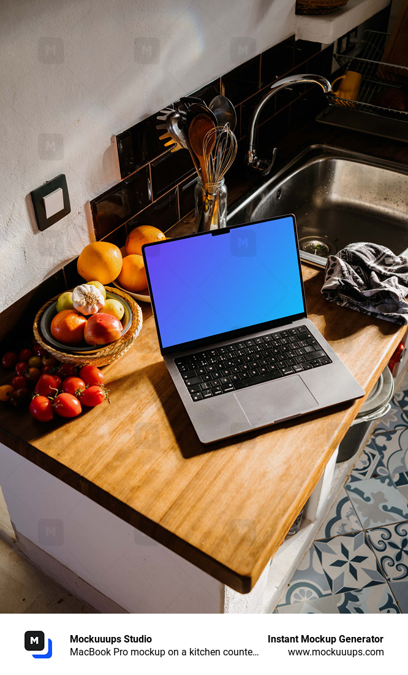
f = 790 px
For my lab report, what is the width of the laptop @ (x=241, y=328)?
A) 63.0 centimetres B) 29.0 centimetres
B
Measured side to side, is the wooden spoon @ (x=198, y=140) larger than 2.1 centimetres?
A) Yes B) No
A
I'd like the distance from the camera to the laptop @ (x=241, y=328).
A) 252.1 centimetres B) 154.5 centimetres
B
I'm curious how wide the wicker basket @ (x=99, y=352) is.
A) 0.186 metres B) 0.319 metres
A
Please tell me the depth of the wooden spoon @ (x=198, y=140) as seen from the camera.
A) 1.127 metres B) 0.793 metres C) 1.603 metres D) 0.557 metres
C
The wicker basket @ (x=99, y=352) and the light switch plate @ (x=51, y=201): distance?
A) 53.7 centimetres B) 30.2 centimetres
B
